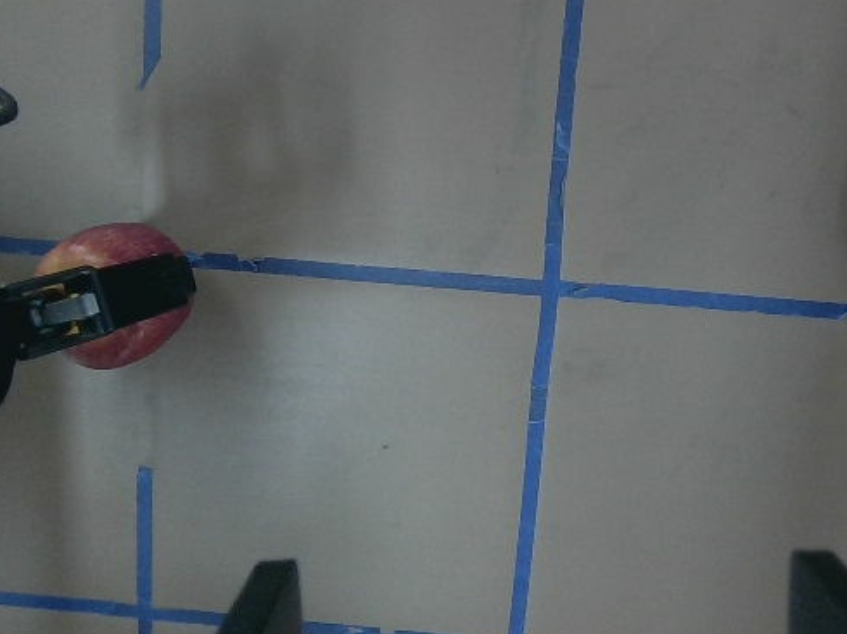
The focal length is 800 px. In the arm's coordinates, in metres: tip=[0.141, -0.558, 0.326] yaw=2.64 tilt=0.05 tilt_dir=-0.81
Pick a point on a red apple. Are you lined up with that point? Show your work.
Red apple: pixel (102, 246)
Going straight down, the gripper lands at: (525, 327)
Error right in the image ≈ -0.230 m
Error up in the image ≈ 0.058 m
Image right, in the arm's axes = (cos(yaw), sin(yaw)) = (cos(2.64), sin(2.64)) = (-0.877, 0.481)
Image up, in the arm's axes = (-sin(yaw), cos(yaw)) = (-0.481, -0.877)
Move = error right × image right + error up × image up = -0.230 × (-0.877, 0.481) + 0.058 × (-0.481, -0.877) = (0.174, -0.161) m
New position = tip + move = (0.141, -0.558) + (0.174, -0.161) = (0.315, -0.719) m
Length of the move = √(0.174² + (-0.161)²) = 0.237 m
Lined up (within 0.02 m)? 0.237 ≥ 0.02, so no
